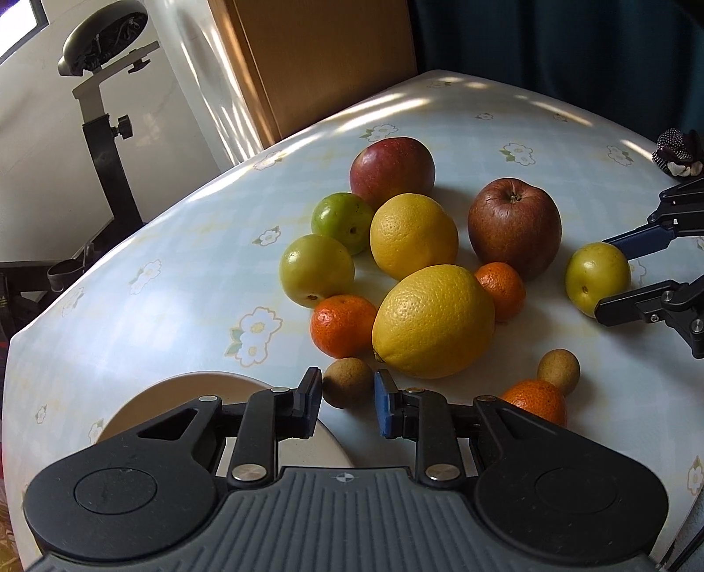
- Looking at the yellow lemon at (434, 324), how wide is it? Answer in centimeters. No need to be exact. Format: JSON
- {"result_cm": 6}
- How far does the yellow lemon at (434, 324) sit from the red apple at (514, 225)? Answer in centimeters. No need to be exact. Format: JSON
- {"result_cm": 8}
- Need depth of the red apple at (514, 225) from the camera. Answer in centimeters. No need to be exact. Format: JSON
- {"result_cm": 17}
